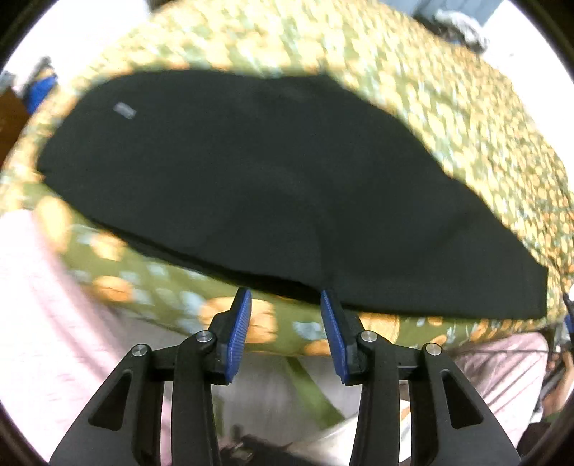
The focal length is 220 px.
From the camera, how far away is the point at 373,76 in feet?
0.954

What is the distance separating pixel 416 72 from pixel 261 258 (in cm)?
55.1

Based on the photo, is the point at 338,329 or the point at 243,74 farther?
the point at 243,74

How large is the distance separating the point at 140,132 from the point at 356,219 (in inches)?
8.73

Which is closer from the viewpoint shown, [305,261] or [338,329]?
[338,329]

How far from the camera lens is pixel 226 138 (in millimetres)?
180

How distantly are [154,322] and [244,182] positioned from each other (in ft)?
0.457

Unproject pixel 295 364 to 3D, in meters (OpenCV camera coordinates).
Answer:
(0.026, 0.318, 0.487)

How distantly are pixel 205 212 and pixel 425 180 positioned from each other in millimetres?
233

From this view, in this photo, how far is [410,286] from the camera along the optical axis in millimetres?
175

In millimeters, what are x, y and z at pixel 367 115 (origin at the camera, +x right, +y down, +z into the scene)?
(97, -141, 218)

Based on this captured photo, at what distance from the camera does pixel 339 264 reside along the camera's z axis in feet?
0.555

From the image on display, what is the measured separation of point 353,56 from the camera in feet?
0.974

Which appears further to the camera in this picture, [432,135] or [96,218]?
[432,135]

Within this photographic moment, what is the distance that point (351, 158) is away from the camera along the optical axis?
196mm

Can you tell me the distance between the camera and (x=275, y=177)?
0.581 feet

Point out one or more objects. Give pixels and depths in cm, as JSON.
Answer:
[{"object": "black pants", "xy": [269, 186], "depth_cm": 17.4}]

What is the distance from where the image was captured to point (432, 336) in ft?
0.570
